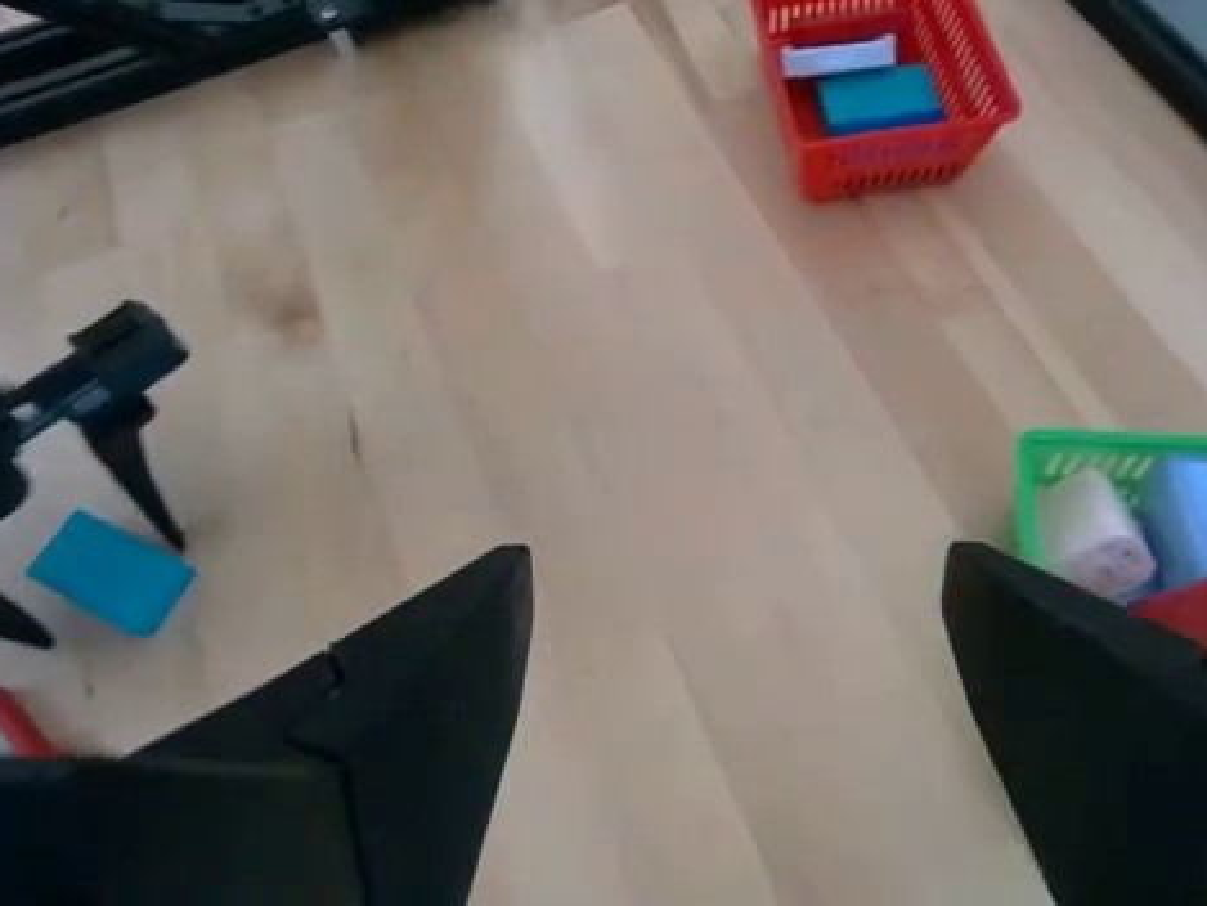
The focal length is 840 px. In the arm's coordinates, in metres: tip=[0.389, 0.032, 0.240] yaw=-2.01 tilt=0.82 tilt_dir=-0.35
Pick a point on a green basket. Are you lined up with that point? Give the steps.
Green basket: at (1053, 451)
Spot straight below the gripper: (751, 758)
Error right in the picture ~ 0.123 m
Error up in the picture ~ 0.110 m
Picture right, in the arm's axes = (cos(yaw), sin(yaw)) = (cos(-2.01), sin(-2.01)) = (-0.425, -0.905)
Picture up, in the arm's axes = (-sin(yaw), cos(yaw)) = (0.905, -0.425)
Move = error right * picture right + error up * picture up = 0.123 * (-0.425, -0.905) + 0.110 * (0.905, -0.425) = (0.047, -0.158) m
Goal = tip + move = (0.389, 0.032) + (0.047, -0.158) = (0.436, -0.126) m
Length of the move = sqrt(0.047**2 + (-0.158)**2) = 0.165 m
Lined up (within 0.02 m)? 0.165 >= 0.02, so no
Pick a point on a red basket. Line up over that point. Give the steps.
Red basket: at (968, 73)
Spot straight below the gripper: (751, 758)
Error right in the picture ~ 0.124 m
Error up in the picture ~ 0.332 m
Picture right, in the arm's axes = (cos(yaw), sin(yaw)) = (cos(-2.01), sin(-2.01)) = (-0.425, -0.905)
Picture up, in the arm's axes = (-sin(yaw), cos(yaw)) = (0.905, -0.425)
Move = error right * picture right + error up * picture up = 0.124 * (-0.425, -0.905) + 0.332 * (0.905, -0.425) = (0.248, -0.253) m
Goal = tip + move = (0.389, 0.032) + (0.248, -0.253) = (0.637, -0.221) m
Length of the move = sqrt(0.248**2 + (-0.253)**2) = 0.354 m
Lined up before the move (within 0.02 m)? 0.354 >= 0.02, so no
